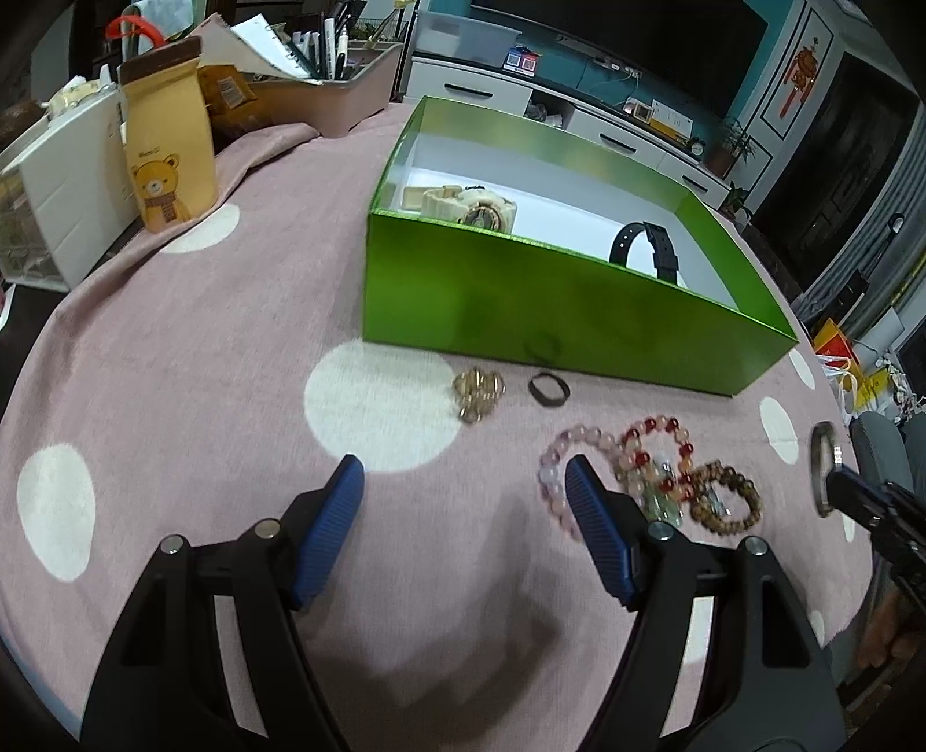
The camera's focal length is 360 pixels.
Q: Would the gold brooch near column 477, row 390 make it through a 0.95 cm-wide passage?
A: No
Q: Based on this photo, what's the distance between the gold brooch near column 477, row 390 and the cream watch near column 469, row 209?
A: 11.2 cm
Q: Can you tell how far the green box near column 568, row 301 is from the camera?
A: 14.5 cm
